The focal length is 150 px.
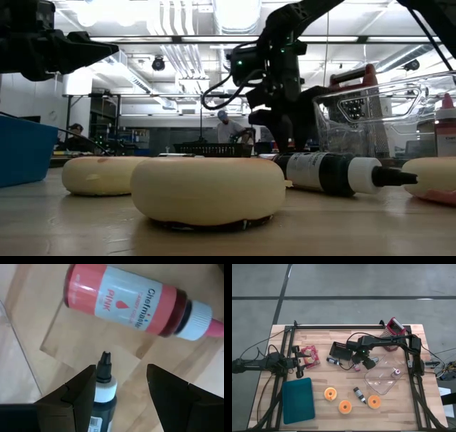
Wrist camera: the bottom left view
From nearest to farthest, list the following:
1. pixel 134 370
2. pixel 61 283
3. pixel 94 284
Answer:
pixel 94 284, pixel 61 283, pixel 134 370

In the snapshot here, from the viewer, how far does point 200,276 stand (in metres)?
0.116

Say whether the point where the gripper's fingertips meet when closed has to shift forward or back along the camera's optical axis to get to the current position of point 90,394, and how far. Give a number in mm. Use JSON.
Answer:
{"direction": "back", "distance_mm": 24}

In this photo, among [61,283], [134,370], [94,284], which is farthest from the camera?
[134,370]

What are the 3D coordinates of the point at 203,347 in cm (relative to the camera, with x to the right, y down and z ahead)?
(8.0, -0.1, 13.4)

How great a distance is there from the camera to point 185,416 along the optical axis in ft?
0.212

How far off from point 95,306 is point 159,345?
7.0 cm

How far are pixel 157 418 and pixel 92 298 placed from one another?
0.472 ft

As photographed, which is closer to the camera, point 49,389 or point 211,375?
point 211,375

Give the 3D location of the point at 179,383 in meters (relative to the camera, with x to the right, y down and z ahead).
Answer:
(0.034, 0.018, 0.076)

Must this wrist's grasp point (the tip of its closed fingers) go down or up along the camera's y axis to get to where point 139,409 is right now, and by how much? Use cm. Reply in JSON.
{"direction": "down", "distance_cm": 4.9}

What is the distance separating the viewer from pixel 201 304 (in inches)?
3.93

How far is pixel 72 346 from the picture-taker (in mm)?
144

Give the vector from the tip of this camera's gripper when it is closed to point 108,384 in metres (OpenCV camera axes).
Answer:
(-0.013, 0.012, 0.018)

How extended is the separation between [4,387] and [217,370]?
221mm

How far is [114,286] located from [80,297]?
0.89 inches

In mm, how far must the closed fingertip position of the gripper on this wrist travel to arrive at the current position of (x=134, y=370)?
41

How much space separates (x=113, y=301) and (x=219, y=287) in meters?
0.087

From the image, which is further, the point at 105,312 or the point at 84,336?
the point at 84,336

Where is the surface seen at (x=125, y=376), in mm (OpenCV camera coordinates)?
(13, 28, 152)

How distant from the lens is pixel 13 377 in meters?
0.162

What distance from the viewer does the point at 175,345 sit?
0.136 meters

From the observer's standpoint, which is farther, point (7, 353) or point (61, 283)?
point (7, 353)

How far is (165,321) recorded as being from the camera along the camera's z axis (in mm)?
100

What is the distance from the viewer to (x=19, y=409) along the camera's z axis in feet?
0.111

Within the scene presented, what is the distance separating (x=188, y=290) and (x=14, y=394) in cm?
20.4
